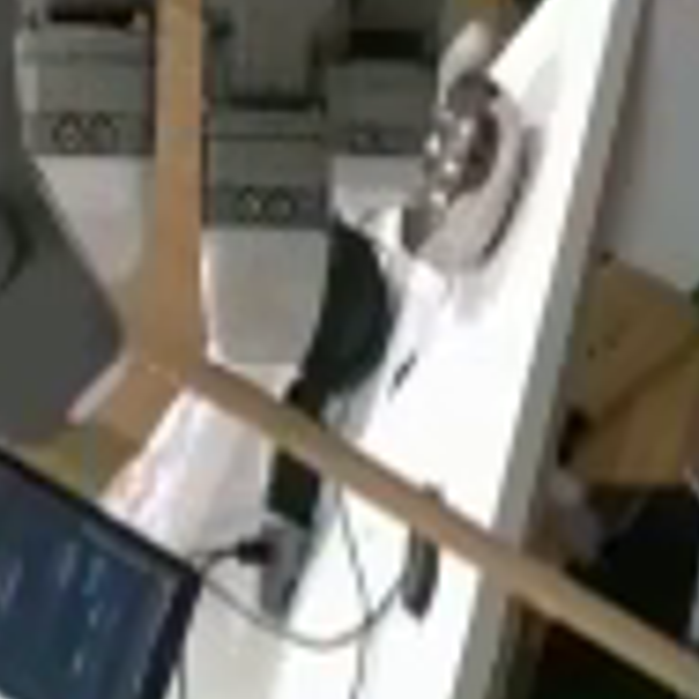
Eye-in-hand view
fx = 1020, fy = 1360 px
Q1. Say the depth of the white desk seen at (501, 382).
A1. Somewhere near 62.8 centimeters.

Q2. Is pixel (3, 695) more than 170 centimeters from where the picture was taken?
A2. No

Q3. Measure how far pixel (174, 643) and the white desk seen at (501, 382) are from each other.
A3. roughly 36.1 centimeters

